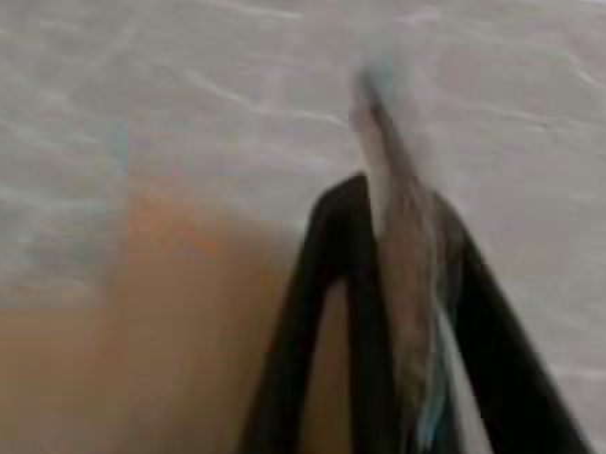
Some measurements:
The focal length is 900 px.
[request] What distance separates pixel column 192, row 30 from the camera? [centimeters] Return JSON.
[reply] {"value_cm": 16.7}
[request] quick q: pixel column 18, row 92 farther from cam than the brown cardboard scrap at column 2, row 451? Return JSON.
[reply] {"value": true}
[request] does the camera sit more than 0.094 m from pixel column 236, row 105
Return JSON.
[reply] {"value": true}
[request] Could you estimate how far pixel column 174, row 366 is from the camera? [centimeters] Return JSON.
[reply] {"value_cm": 12.9}
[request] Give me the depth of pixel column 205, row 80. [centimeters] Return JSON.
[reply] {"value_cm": 16.1}
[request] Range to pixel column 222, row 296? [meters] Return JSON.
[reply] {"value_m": 0.136}
